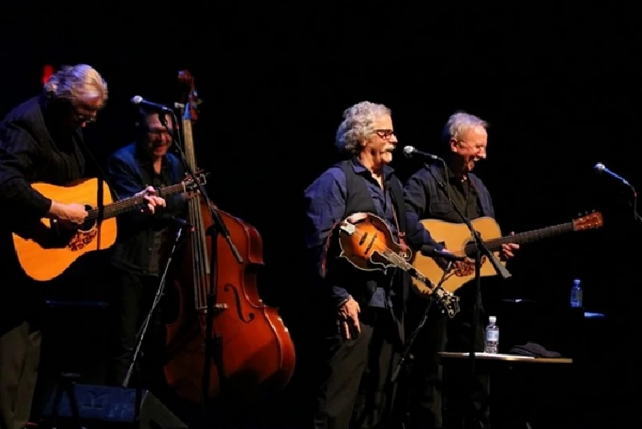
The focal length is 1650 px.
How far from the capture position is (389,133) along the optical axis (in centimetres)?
938

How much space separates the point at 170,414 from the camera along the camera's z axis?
815 centimetres

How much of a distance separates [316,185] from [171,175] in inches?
53.9

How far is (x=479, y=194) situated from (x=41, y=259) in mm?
3988

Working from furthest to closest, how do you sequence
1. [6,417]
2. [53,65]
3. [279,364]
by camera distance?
[53,65]
[279,364]
[6,417]

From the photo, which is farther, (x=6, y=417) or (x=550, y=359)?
(x=550, y=359)

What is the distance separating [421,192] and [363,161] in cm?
125

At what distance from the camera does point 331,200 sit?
8.75 meters

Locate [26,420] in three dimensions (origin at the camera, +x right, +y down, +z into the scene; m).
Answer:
(-1.39, 0.97, 7.79)

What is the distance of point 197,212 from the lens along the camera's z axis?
9148 mm

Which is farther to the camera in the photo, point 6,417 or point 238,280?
point 238,280

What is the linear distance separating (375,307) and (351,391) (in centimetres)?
49

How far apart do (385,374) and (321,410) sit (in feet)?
2.14

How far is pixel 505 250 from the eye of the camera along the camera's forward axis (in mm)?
10492

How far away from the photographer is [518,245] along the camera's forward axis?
10.5 metres

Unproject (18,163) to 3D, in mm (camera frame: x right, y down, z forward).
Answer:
(-1365, -230, 7457)

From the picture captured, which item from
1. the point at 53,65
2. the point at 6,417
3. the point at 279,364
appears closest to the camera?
the point at 6,417

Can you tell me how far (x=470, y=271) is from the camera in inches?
413

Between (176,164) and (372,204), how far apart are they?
1.66 metres

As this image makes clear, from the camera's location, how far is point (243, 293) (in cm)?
902

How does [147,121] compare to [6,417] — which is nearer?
[6,417]

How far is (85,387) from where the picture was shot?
796 cm

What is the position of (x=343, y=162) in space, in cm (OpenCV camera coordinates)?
(13, -29, 915)
